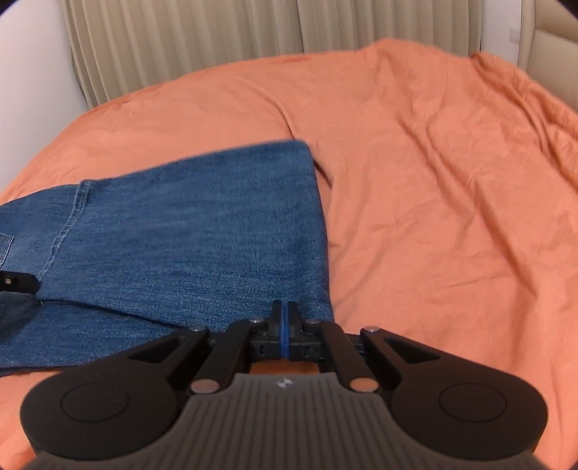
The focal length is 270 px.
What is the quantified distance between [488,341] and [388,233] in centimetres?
11.1

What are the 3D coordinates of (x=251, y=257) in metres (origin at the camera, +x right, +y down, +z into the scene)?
(-0.031, 0.009, 0.198)

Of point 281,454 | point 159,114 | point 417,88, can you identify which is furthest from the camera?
point 159,114

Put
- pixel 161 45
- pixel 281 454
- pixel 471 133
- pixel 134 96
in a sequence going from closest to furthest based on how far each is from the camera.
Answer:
1. pixel 281 454
2. pixel 471 133
3. pixel 134 96
4. pixel 161 45

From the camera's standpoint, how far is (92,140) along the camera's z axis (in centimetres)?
51.2

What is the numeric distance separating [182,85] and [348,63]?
1.690ft

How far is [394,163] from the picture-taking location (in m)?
0.27

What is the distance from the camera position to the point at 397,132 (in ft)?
1.06

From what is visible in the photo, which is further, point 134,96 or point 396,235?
point 134,96

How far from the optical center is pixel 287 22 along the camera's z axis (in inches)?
40.47

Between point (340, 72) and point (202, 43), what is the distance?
0.99m

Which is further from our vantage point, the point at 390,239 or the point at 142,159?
the point at 142,159

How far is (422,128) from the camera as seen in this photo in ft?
1.09

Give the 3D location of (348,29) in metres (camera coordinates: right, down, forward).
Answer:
(0.293, -1.152, 1.064)

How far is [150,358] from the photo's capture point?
6.8cm

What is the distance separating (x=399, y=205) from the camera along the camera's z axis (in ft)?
0.73

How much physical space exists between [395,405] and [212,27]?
1569 mm

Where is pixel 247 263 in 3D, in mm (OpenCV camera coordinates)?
(-33, 13, 195)

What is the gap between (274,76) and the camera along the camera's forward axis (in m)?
0.60

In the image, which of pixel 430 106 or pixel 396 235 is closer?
pixel 396 235

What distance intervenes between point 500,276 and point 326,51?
1460 mm

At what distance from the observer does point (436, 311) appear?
0.15 metres

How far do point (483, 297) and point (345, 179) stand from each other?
168mm
